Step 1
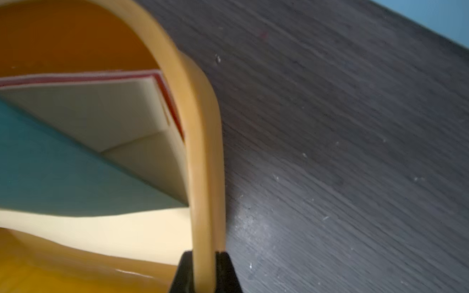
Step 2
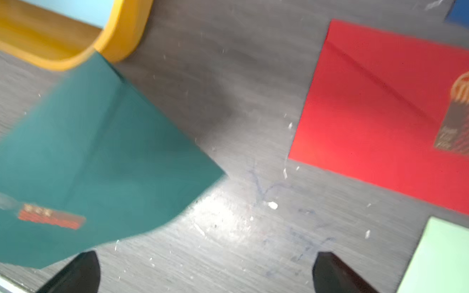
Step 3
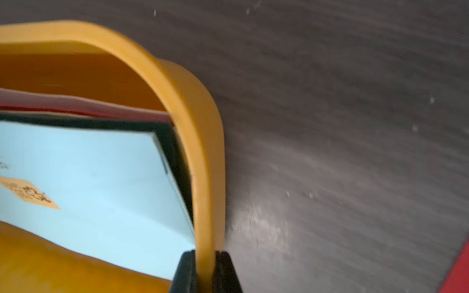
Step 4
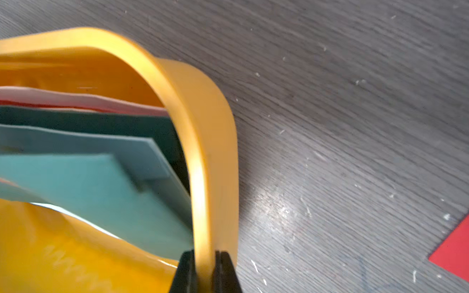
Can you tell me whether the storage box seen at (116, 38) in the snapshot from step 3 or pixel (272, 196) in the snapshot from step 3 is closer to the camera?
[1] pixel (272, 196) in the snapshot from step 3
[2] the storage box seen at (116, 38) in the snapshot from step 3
[2] the storage box seen at (116, 38) in the snapshot from step 3
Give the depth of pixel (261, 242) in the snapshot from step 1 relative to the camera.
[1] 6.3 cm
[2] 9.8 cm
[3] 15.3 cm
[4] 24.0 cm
[3] 15.3 cm
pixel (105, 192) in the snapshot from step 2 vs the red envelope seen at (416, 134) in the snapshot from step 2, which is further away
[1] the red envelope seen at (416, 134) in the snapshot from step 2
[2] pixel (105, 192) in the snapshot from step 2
[1] the red envelope seen at (416, 134) in the snapshot from step 2
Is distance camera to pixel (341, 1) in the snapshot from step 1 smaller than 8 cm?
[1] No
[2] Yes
[1] No
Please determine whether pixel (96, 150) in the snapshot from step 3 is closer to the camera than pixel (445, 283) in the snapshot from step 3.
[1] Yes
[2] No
[1] Yes
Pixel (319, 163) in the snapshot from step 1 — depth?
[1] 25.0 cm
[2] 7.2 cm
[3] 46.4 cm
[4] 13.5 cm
[4] 13.5 cm
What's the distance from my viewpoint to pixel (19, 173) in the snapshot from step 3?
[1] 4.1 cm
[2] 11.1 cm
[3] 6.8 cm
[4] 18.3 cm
[2] 11.1 cm
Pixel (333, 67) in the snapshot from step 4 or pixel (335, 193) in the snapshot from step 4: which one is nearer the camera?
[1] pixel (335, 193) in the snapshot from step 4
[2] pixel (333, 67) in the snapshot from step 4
[2] pixel (333, 67) in the snapshot from step 4
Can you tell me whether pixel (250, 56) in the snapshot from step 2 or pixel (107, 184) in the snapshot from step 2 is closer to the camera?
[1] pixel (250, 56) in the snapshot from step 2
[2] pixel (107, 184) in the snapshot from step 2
[2] pixel (107, 184) in the snapshot from step 2
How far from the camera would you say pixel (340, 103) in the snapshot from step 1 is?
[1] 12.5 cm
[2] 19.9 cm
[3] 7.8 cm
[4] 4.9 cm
[1] 12.5 cm
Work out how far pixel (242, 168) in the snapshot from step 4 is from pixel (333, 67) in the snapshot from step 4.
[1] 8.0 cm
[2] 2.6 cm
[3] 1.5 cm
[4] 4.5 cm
[1] 8.0 cm
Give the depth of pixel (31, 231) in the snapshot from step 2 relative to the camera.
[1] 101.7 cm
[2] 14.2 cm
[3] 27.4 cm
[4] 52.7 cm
[2] 14.2 cm
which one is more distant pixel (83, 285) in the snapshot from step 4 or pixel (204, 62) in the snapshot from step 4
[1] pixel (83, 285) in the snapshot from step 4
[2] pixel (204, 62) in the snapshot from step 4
[1] pixel (83, 285) in the snapshot from step 4
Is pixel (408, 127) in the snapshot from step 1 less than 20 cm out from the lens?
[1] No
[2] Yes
[2] Yes
